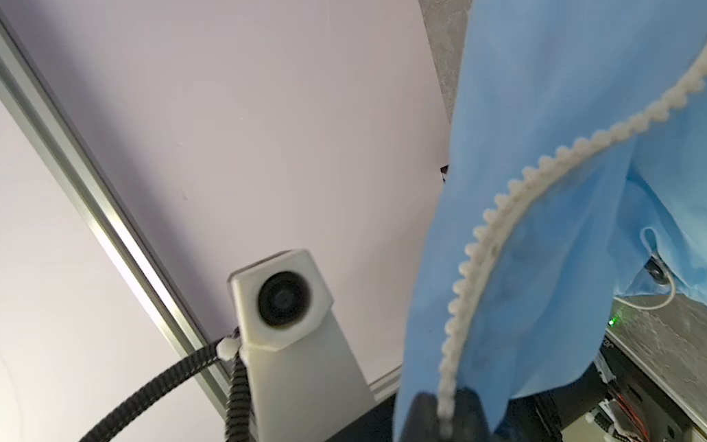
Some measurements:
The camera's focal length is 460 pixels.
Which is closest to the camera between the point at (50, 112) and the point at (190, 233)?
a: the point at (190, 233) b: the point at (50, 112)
b
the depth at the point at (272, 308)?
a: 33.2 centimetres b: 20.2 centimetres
b
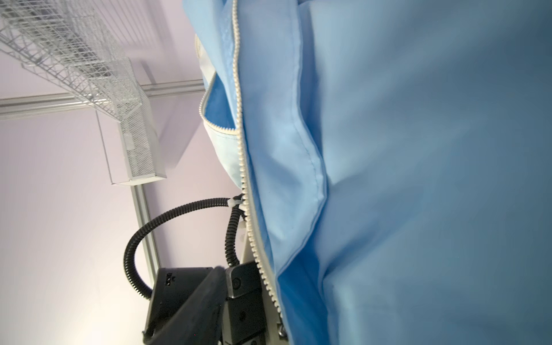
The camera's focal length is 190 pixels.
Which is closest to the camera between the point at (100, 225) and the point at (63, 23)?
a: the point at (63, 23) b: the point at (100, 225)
a
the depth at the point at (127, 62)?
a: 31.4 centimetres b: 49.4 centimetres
b
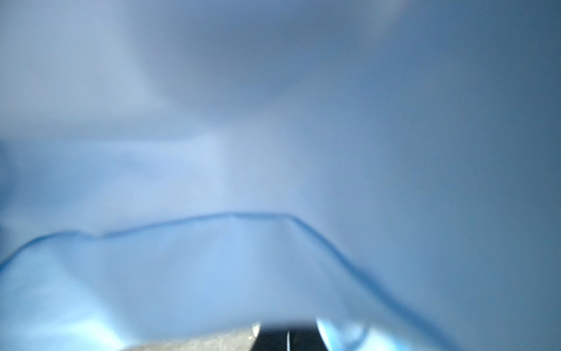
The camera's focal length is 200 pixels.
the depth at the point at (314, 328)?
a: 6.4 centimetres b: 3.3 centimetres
a
